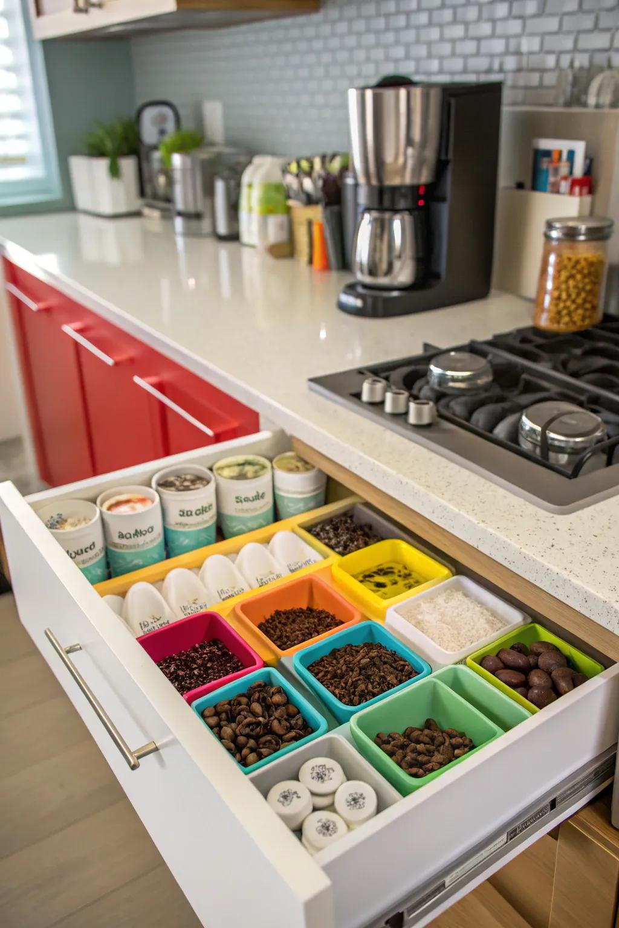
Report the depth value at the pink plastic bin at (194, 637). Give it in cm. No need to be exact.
115 centimetres
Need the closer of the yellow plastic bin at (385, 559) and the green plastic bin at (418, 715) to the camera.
The green plastic bin
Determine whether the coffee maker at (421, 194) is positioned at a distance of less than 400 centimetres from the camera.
Yes
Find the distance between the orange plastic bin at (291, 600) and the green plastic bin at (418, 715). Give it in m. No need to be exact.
0.20 metres
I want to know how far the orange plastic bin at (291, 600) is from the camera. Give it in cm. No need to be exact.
120 centimetres
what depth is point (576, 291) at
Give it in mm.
1510 millimetres
